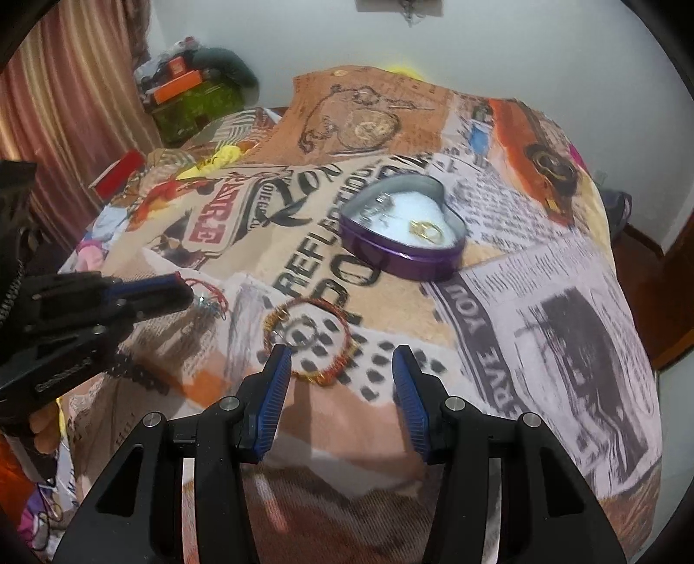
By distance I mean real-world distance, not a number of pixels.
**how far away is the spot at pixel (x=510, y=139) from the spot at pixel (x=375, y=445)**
64.7 cm

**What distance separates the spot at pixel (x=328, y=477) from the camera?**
10.4 cm

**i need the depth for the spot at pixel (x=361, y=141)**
46.6 cm

